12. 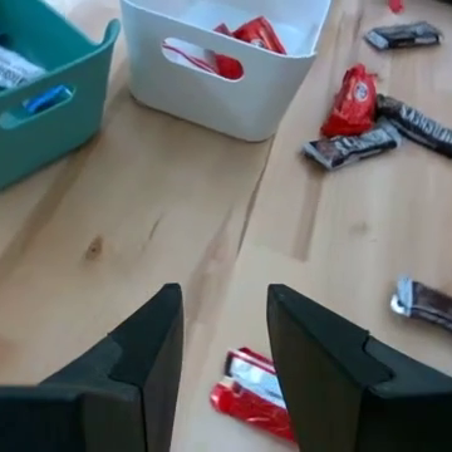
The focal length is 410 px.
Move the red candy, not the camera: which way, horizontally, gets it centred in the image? left
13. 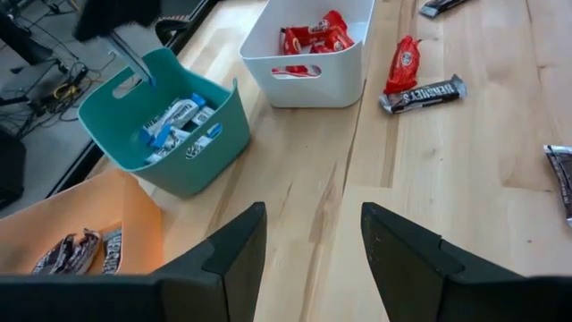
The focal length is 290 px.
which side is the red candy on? right
